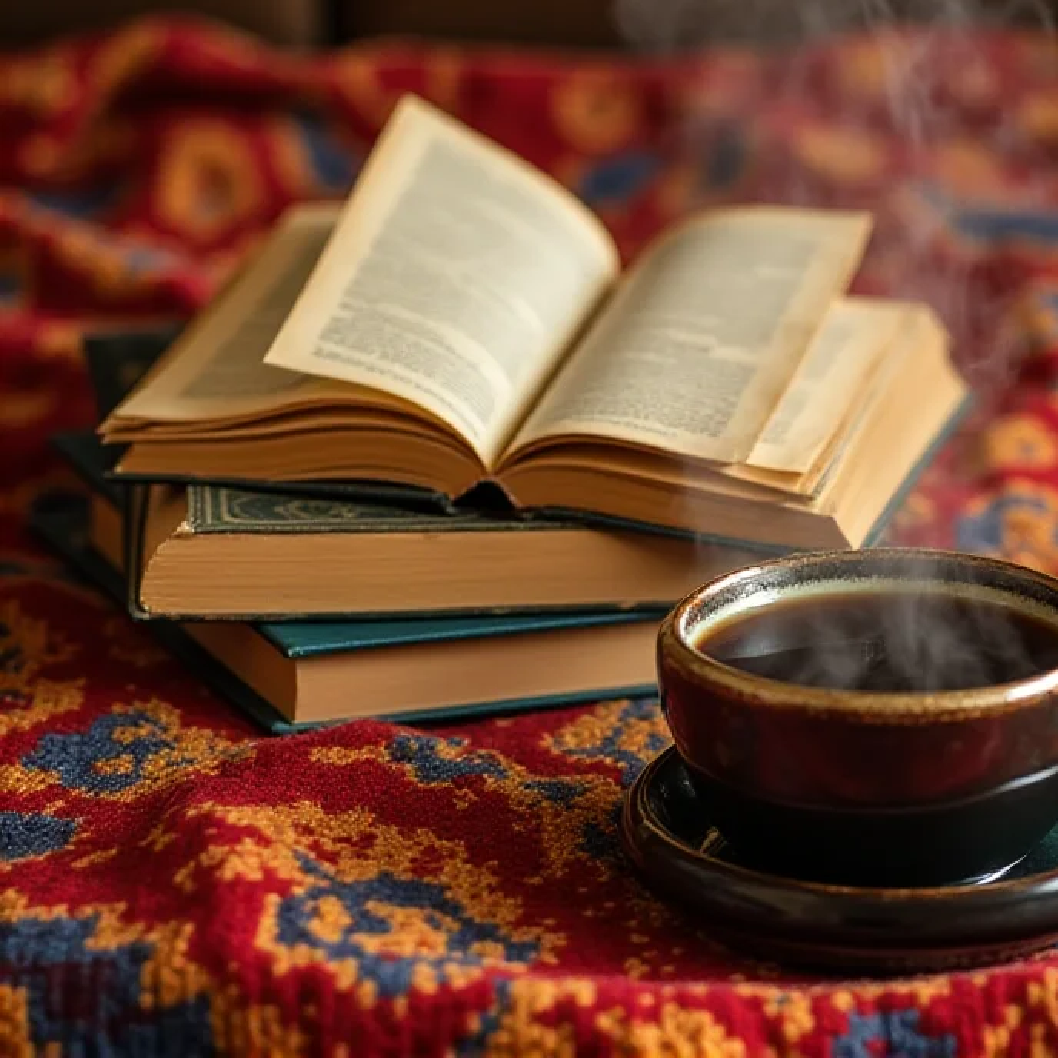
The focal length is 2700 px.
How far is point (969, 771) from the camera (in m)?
0.593
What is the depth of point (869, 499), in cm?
78.4
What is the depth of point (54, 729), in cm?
73.5
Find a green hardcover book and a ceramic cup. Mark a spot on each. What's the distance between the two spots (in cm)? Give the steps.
Green hardcover book: pixel (360, 542), depth: about 74.6 cm
Ceramic cup: pixel (892, 743), depth: about 58.8 cm
Offset across the image: about 13.6 cm
Depth offset = 74.6 - 58.8 = 15.8 cm
Total distance = sqrt(offset across the image^2 + depth offset^2) = sqrt(13.6^2 + 15.8^2) = 20.8 cm
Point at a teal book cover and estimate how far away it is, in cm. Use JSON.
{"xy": [302, 640], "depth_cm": 72.6}
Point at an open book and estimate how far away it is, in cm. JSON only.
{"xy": [555, 357], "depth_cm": 83.8}
